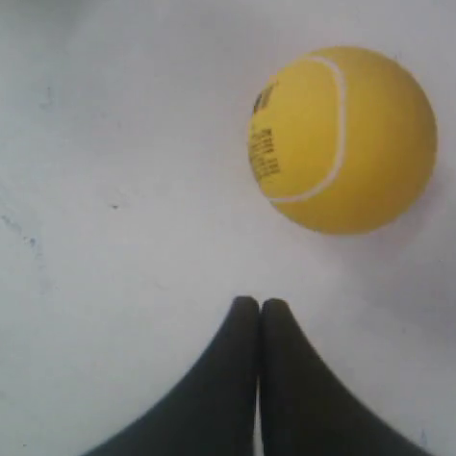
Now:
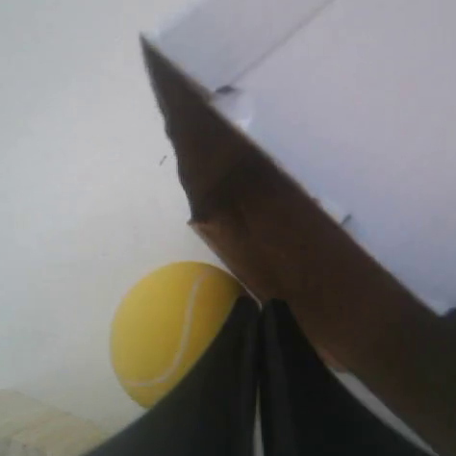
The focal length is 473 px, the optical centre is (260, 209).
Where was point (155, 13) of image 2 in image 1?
out of view
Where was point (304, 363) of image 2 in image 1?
on the gripper
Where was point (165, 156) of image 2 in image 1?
out of view
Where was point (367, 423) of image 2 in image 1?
on the gripper
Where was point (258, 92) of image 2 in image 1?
out of view
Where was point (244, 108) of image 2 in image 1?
out of view
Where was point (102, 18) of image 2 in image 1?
out of view
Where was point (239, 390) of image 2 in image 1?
on the gripper
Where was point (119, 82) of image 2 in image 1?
out of view
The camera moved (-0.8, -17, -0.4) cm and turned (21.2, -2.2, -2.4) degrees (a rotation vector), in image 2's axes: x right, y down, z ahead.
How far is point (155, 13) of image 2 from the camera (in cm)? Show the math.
Match in image 1: out of view, so can't triangulate
Estimated depth ≈ 27.7 cm
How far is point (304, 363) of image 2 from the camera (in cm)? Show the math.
Match in image 1: it moves with the camera, so can't triangulate
Estimated depth ≈ 8.6 cm
